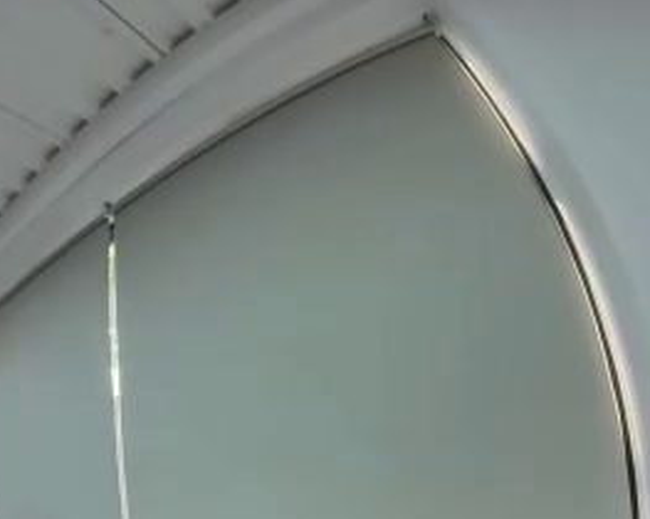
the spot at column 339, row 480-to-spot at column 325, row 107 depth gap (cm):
69.5
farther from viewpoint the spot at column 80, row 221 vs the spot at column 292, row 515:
spot at column 80, row 221
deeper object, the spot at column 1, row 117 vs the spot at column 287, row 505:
spot at column 1, row 117
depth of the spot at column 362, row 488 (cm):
115.3
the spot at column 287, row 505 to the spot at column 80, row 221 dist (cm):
226.4
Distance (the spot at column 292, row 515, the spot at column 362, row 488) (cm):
28.0
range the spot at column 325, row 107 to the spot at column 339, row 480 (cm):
161.1
